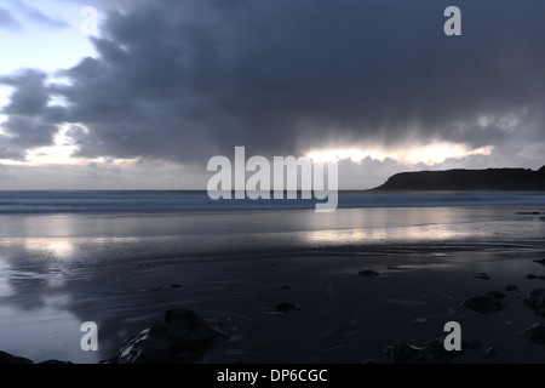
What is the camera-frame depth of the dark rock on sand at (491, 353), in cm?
481.2
